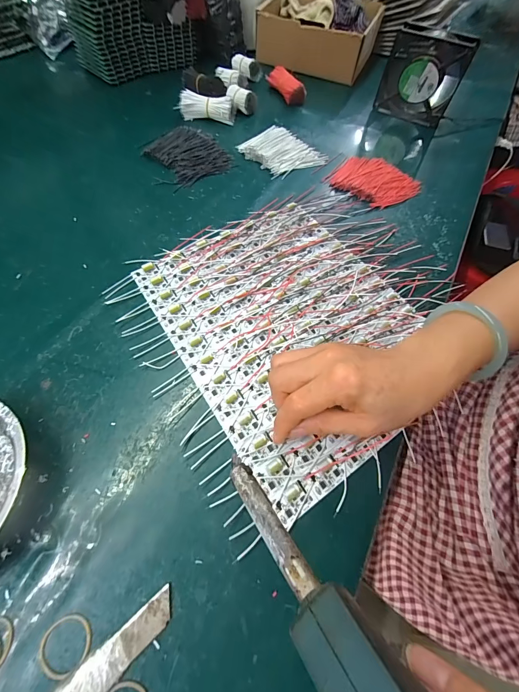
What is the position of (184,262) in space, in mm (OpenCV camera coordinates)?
(-88, -101, 360)

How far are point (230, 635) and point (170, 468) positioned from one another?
0.110 metres

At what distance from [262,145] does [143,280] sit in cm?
29.6

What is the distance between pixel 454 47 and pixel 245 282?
1.664 ft

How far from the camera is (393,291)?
0.364 m

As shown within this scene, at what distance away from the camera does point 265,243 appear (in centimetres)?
37.9

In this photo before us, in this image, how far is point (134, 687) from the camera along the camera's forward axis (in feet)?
0.717

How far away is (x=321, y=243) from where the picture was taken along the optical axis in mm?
388

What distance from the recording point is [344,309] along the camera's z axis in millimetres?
347

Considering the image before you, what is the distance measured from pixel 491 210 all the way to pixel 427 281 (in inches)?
20.14

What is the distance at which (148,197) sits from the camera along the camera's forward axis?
0.404m

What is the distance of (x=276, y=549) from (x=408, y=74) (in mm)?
682

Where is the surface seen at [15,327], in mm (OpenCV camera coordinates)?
(-245, -21, 306)

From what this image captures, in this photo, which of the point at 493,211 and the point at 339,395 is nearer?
the point at 339,395

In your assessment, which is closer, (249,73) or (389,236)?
(389,236)

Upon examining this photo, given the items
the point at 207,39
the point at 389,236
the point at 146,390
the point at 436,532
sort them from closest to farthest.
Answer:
the point at 146,390 < the point at 436,532 < the point at 389,236 < the point at 207,39

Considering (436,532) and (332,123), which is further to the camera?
(332,123)

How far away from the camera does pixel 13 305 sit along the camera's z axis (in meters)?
0.315

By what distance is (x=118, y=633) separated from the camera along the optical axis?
0.224 m

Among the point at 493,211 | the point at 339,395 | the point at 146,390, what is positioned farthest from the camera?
the point at 493,211

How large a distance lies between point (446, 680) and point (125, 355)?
290 millimetres

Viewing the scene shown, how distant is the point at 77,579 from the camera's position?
0.774 feet

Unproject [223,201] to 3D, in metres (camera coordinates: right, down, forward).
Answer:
(-0.051, -0.203, 0.419)
